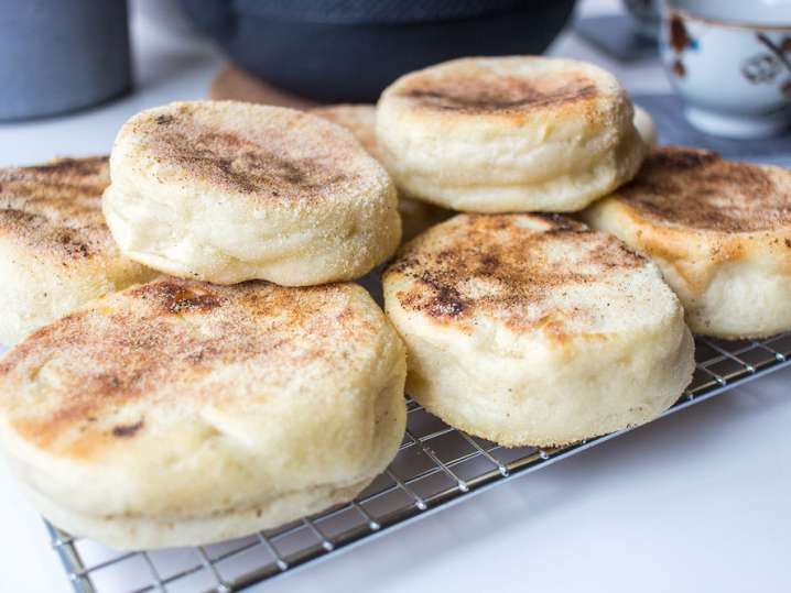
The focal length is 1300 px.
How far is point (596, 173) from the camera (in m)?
0.42
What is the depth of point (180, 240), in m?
0.37
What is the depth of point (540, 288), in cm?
38.2
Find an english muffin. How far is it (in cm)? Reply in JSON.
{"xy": [537, 329], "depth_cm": 36.1}
